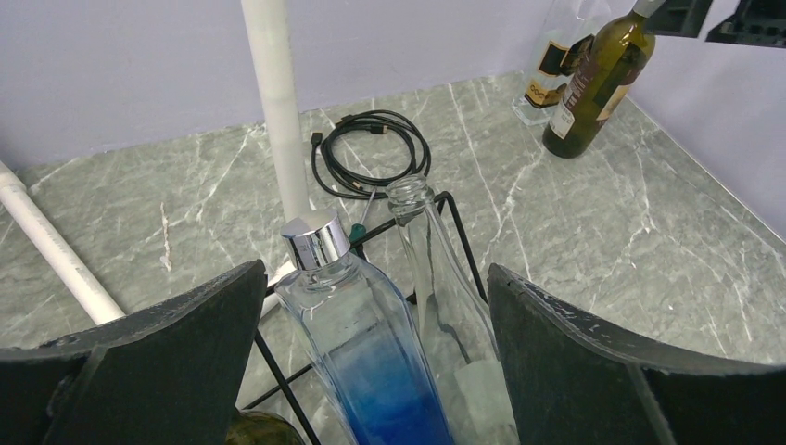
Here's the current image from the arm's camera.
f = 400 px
* **the bottle at pixel <345, 303> depth along approach from fingertips:** 2.4 cm.
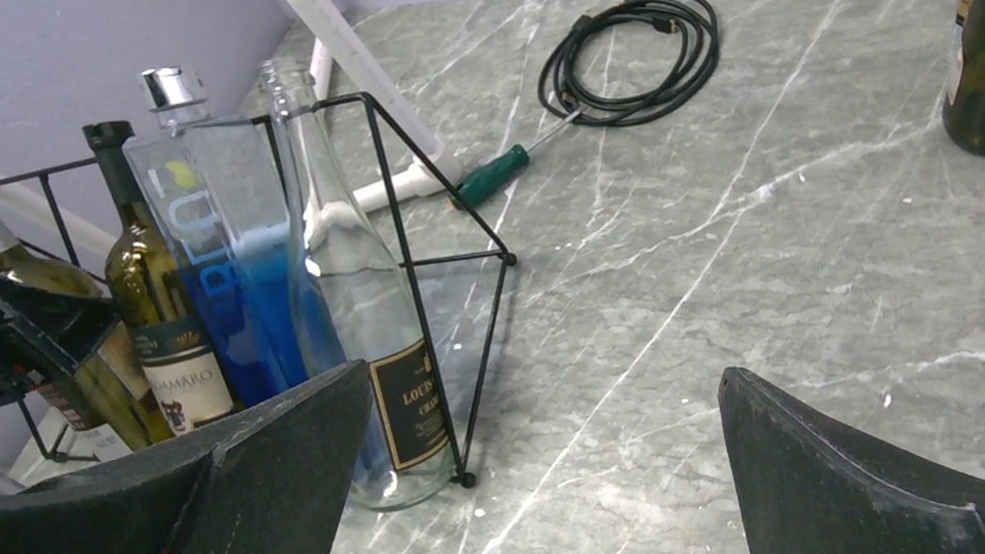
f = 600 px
* **the green-handled screwdriver depth along approach from fingertips:** 37.4 cm.
